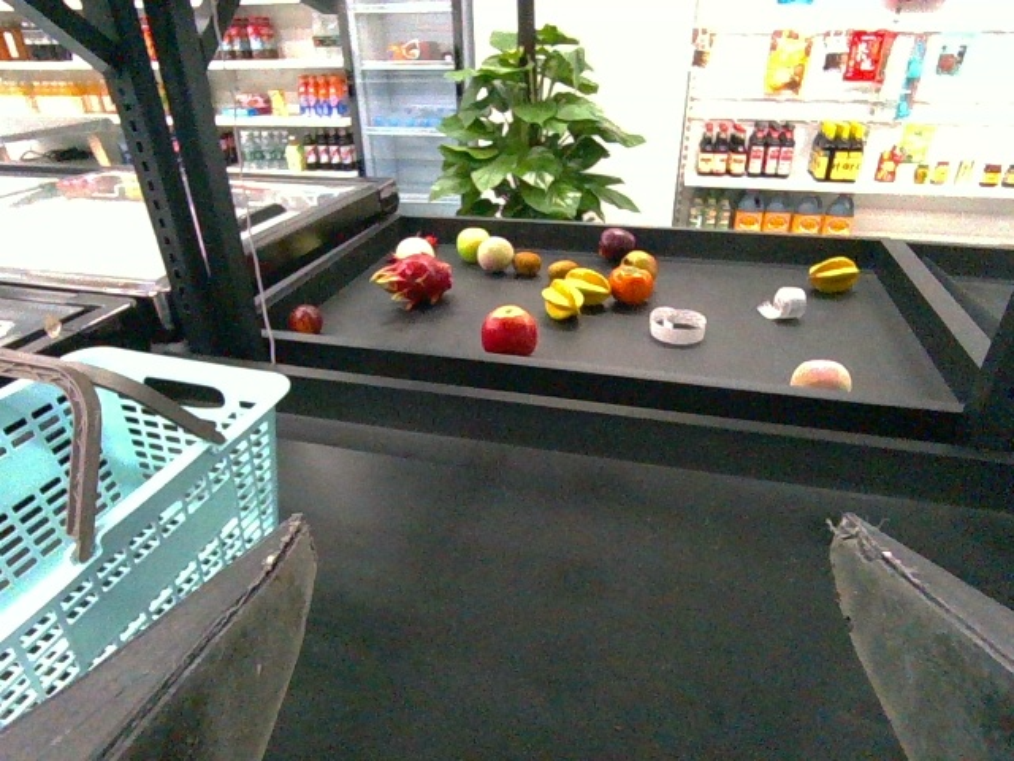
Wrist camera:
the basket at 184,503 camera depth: 0.491 metres
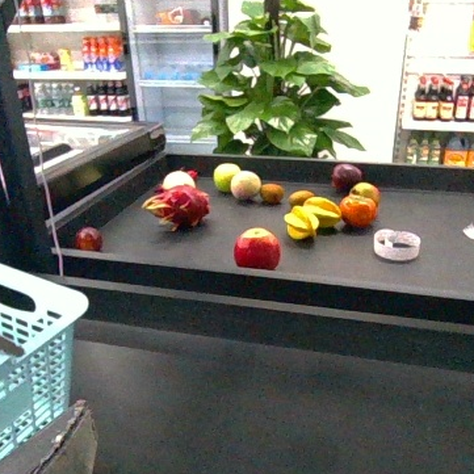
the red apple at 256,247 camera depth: 1.073 metres
